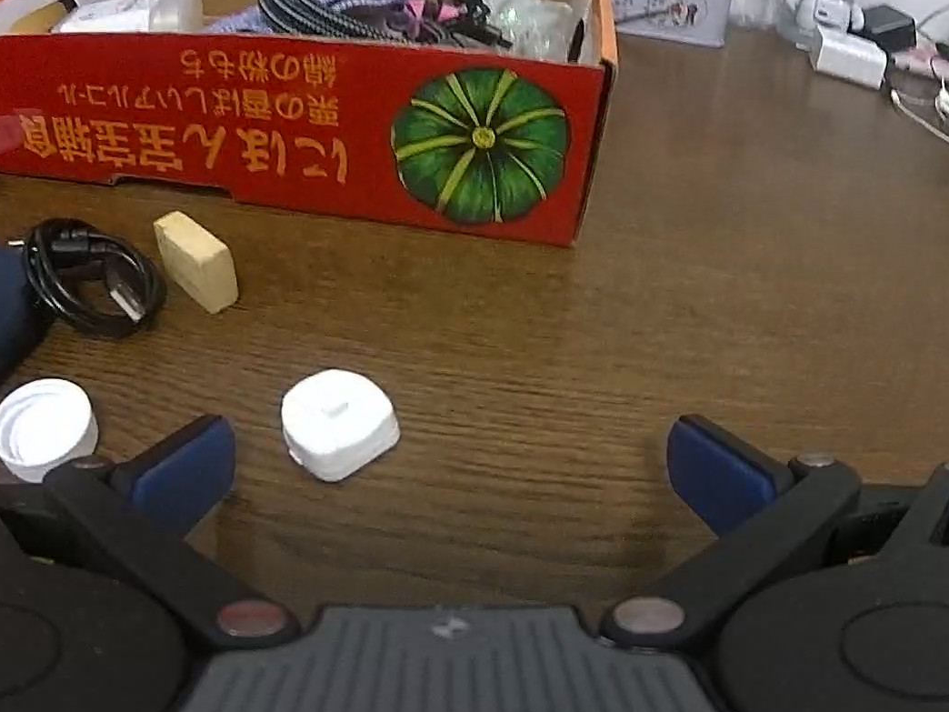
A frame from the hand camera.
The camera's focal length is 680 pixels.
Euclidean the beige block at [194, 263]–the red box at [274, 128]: 61 millimeters
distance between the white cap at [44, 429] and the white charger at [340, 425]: 78 millimeters
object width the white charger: 27 millimeters
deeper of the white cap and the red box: The red box
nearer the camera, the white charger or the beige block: The white charger
